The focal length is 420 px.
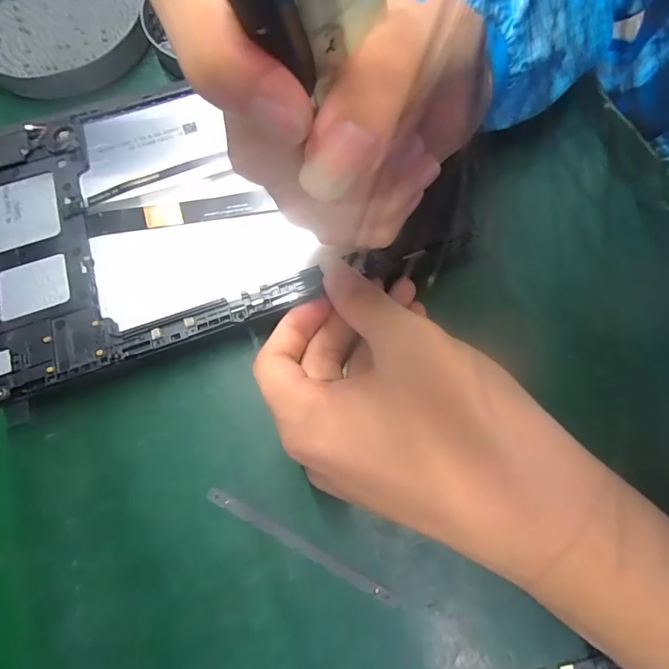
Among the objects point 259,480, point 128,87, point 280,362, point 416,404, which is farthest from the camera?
point 128,87

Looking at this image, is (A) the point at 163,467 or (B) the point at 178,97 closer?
(A) the point at 163,467

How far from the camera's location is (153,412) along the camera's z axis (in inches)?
8.63

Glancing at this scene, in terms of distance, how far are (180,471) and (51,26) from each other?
311 mm

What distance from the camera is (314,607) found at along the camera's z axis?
0.631 ft

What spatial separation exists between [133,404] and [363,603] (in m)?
0.14

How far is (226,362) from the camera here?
224 mm

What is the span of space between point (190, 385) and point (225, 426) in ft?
0.09

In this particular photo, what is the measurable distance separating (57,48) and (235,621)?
35.5 centimetres

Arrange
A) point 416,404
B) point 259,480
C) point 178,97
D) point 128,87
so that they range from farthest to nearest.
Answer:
point 128,87 > point 178,97 > point 259,480 > point 416,404

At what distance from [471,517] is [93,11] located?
383 millimetres

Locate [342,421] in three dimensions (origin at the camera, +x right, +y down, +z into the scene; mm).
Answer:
(4, 29, 149)

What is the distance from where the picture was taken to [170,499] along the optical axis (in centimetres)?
20.8

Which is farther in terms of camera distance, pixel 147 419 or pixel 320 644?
pixel 147 419

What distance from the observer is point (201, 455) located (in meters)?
0.21

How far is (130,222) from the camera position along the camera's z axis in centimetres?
22.0

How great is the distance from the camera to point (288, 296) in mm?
204

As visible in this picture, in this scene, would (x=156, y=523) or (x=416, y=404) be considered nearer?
(x=416, y=404)

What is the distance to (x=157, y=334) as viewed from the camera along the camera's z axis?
0.20 m

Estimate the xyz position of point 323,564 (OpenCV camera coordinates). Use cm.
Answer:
(-0.4, 9.9, 19.6)

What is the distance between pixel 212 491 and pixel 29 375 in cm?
9.7

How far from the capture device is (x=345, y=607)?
0.19 meters

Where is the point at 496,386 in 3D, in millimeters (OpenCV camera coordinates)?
(54, 17, 138)
